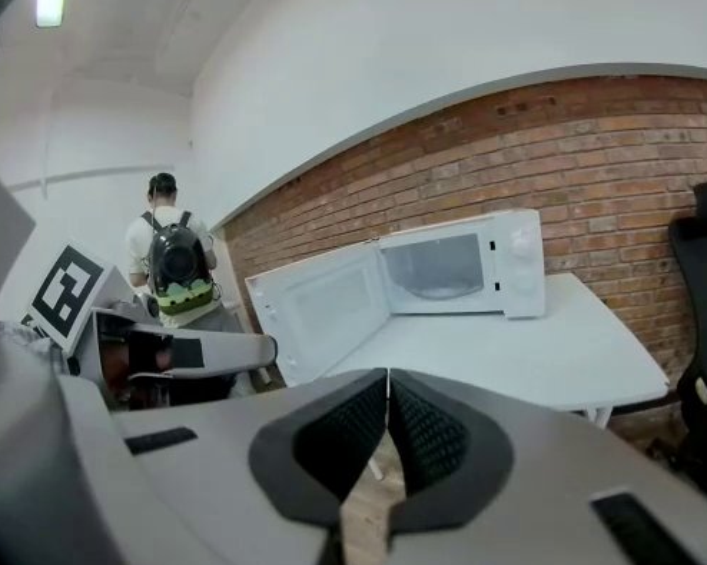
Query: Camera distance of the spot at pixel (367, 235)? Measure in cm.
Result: 106.6
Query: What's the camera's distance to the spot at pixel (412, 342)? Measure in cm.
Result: 52.3
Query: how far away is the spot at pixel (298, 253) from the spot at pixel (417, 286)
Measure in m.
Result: 1.004
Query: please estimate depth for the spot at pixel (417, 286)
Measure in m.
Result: 0.647
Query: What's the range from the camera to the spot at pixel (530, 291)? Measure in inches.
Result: 15.8
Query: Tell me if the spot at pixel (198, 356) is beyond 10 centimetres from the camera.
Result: yep
